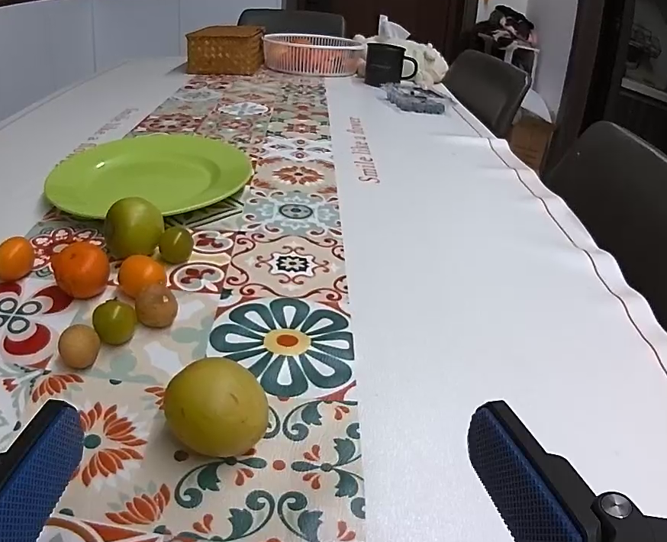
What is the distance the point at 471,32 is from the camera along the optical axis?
2144 millimetres

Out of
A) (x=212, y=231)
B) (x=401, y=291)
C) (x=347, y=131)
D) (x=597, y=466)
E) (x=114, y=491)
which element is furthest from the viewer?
(x=347, y=131)

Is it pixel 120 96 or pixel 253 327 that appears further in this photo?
pixel 120 96

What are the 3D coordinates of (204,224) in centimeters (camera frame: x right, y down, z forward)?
(-11.5, -4.2, 41.1)

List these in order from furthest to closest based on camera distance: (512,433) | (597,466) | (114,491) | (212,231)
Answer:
(212,231)
(597,466)
(114,491)
(512,433)

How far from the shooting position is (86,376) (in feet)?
0.81

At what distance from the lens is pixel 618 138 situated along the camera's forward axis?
523mm

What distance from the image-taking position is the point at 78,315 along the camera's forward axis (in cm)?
29.0

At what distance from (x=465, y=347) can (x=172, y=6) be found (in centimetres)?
207.3

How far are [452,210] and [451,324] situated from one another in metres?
0.20

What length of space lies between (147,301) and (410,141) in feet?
1.67

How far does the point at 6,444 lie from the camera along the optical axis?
0.20 meters

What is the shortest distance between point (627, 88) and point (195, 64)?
188.5cm

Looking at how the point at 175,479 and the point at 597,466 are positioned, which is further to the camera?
the point at 597,466

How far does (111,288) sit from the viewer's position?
31.7 cm

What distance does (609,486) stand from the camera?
22.1 cm

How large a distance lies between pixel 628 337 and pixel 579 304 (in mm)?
54

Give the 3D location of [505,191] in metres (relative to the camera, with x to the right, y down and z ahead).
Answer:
(0.218, -0.098, 0.559)

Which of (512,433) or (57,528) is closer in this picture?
(512,433)

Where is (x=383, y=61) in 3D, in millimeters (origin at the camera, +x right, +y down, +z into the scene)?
(119, -458, 962)

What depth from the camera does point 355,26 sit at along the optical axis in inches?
89.92

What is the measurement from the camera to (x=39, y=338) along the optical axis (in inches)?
10.40

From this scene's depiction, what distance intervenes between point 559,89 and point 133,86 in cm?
176.5
